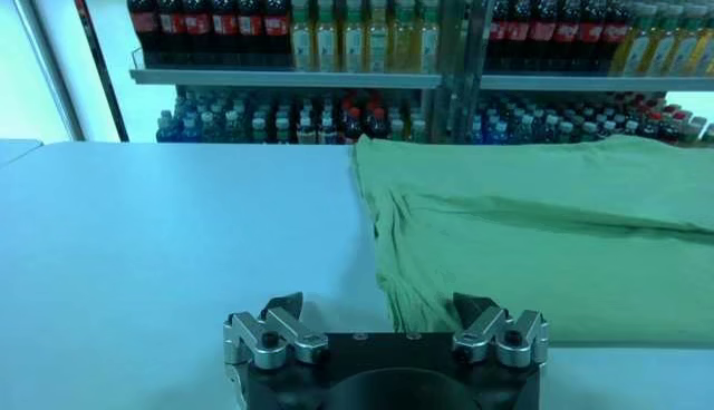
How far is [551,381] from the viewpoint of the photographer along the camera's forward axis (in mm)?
246
